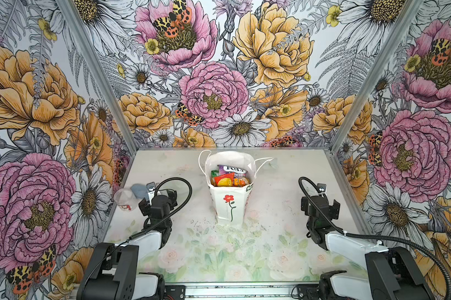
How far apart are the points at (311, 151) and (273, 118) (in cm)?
33.0
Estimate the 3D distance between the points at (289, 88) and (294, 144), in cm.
38.5
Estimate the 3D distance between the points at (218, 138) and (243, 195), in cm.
53.8
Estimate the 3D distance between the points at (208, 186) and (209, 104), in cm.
47.9
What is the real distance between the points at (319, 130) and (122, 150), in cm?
109.7
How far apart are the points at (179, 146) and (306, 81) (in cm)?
76.3
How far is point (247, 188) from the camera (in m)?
0.758
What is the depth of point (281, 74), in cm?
94.2
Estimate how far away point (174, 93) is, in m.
0.994
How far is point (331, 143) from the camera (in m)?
1.266
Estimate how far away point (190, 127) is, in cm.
115.0
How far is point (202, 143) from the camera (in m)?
1.246
